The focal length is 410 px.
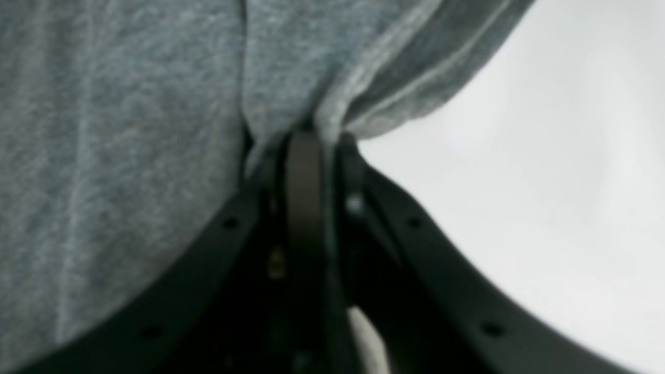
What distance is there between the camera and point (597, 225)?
0.17m

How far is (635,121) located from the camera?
0.17m

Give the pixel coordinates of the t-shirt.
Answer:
(65, 100)

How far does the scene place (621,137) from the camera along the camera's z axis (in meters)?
0.17

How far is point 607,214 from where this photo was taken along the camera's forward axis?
172 millimetres

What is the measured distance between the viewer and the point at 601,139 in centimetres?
17.1

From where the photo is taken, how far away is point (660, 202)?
17.1 centimetres
